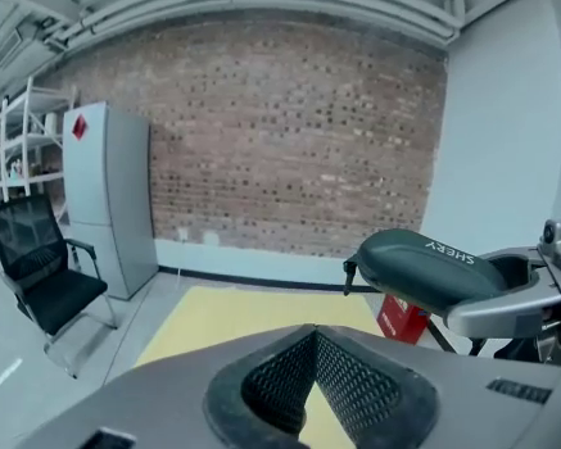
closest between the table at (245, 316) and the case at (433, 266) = The case
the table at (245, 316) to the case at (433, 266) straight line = 19.3 inches
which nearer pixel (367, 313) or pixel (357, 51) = Pixel (367, 313)
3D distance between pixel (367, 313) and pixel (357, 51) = 72.4 inches
